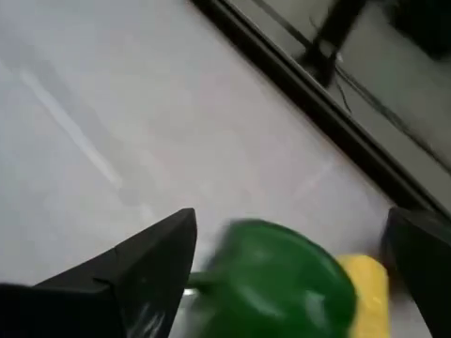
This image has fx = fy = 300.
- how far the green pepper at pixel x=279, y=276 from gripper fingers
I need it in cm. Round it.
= 4
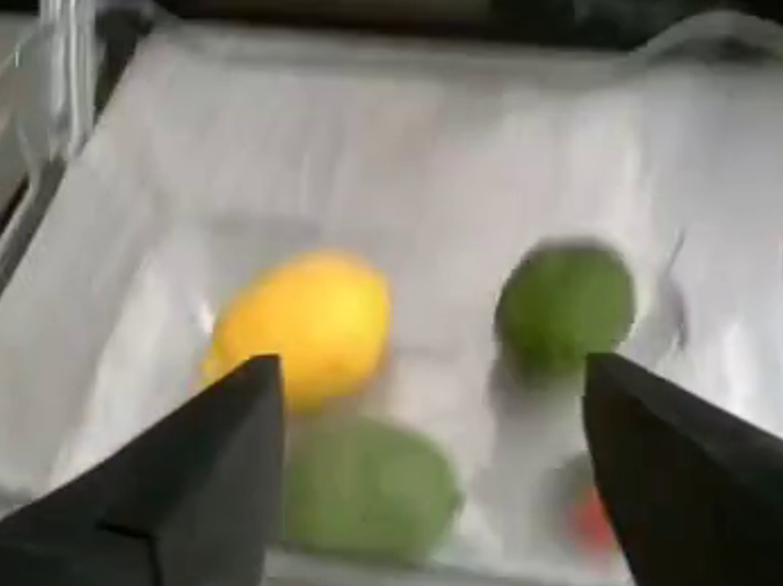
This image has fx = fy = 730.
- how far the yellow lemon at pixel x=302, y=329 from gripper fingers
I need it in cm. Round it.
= 13
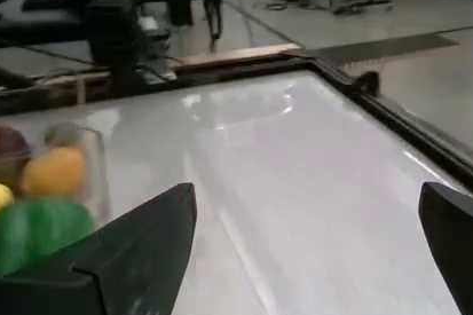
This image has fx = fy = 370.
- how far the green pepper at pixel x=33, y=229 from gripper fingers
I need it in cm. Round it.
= 27
